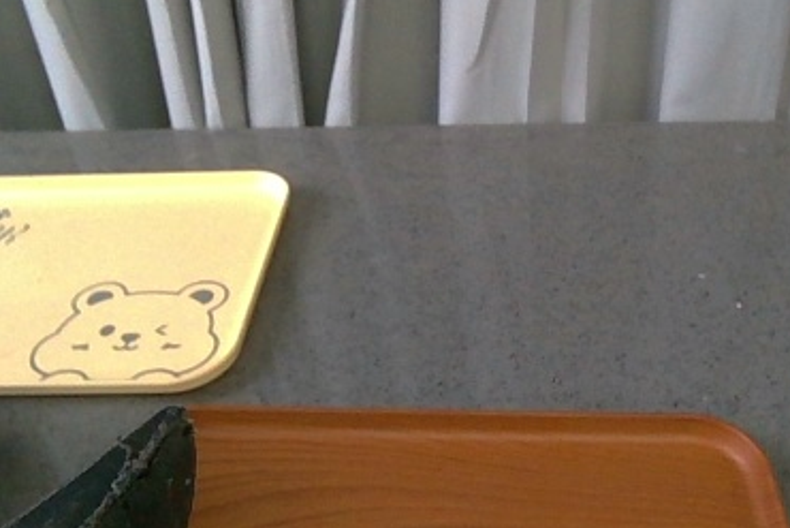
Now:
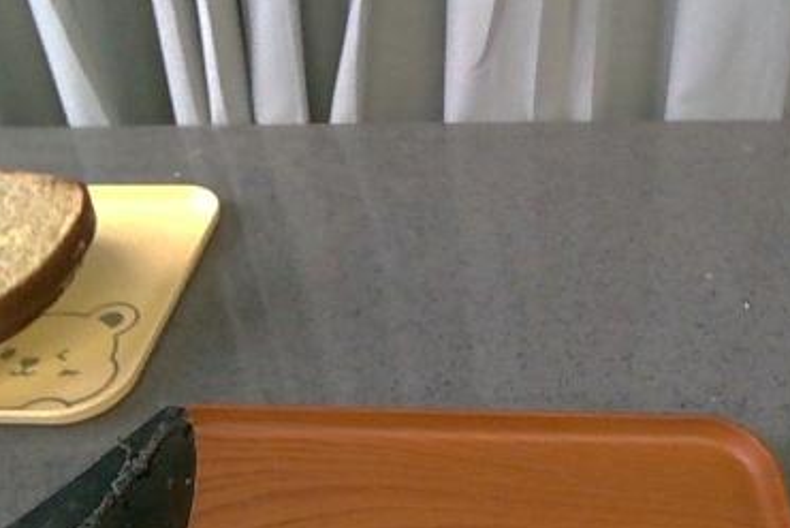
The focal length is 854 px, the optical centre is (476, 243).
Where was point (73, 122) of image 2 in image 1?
[70, 127]
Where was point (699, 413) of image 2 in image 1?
[691, 412]
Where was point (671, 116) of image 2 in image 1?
[664, 117]
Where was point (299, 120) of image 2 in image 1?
[295, 124]
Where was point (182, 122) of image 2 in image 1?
[178, 126]
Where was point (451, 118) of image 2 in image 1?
[445, 120]
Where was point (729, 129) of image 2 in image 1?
[722, 130]
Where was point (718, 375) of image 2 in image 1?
[711, 374]
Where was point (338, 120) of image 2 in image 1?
[333, 123]
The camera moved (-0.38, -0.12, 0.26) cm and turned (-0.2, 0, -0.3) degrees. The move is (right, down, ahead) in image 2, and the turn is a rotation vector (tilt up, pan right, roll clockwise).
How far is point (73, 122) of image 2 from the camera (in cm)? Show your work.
Match in image 1: (70, 127)
Lens distortion: small
With the camera's turn undone = (70, 127) rotated by (0.2, 0, 0.3) degrees = (70, 122)
Disparity in x = 70 - 73 = -3 px, too small to triangulate
Estimated depth: about 72.7 cm
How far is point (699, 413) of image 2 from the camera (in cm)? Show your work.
Match in image 1: (691, 412)
Lens distortion: small
With the camera's turn undone = (691, 412) rotated by (0.2, 0, 0.3) degrees = (690, 410)
Disparity in x = 690 - 699 = -9 px, too small to triangulate
Estimated depth: about 43.0 cm
